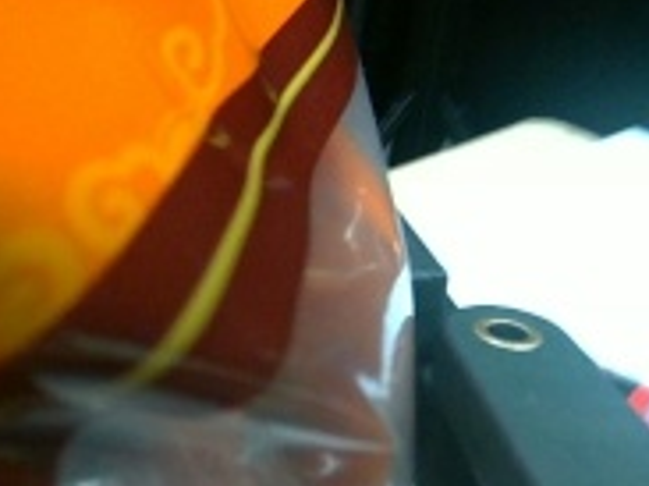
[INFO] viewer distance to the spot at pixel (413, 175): 23 inches.
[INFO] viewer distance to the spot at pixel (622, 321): 18 inches.
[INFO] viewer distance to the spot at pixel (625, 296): 19 inches.
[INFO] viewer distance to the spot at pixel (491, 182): 23 inches.
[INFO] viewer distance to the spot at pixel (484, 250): 20 inches.
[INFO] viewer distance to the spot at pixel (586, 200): 22 inches.
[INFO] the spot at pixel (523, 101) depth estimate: 53 inches.
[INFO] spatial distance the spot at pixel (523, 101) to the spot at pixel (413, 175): 33 inches.
